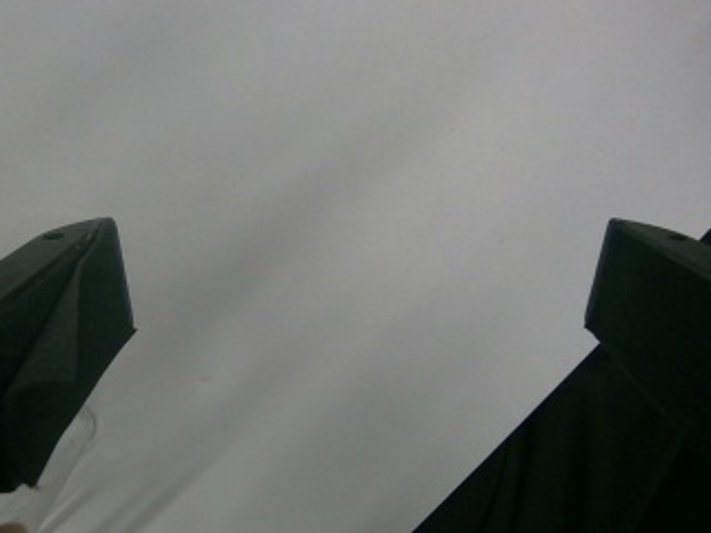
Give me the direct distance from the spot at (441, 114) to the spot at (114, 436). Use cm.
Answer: roughly 17.4 centimetres
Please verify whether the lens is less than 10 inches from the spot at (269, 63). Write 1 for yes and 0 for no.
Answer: 1
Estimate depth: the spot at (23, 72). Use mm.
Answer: Estimated at 152 millimetres.
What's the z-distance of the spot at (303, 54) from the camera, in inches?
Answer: Depth: 6.9 inches.
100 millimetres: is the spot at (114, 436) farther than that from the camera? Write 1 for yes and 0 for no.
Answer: 1
